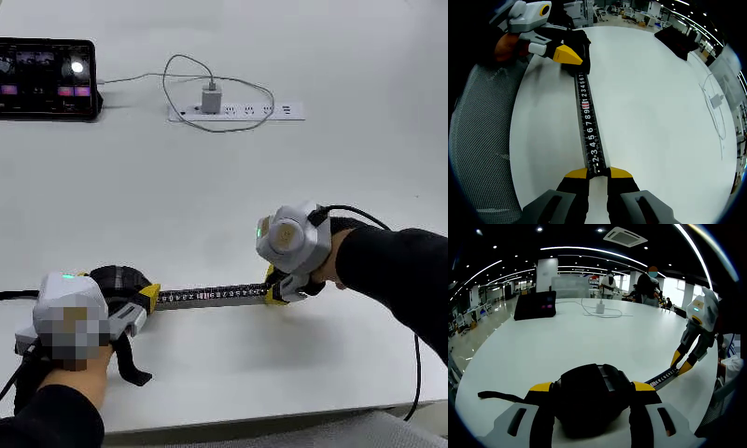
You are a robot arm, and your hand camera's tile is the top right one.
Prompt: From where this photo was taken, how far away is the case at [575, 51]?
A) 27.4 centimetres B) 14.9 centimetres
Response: B)

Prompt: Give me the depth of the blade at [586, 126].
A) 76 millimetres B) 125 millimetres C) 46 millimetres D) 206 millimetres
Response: B)

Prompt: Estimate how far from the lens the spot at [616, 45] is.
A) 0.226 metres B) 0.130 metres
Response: A)

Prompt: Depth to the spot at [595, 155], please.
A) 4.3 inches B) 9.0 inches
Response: A)

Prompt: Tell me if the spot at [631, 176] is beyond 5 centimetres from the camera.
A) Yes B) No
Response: A)

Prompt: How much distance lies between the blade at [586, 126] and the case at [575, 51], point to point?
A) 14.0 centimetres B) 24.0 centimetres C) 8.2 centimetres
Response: A)

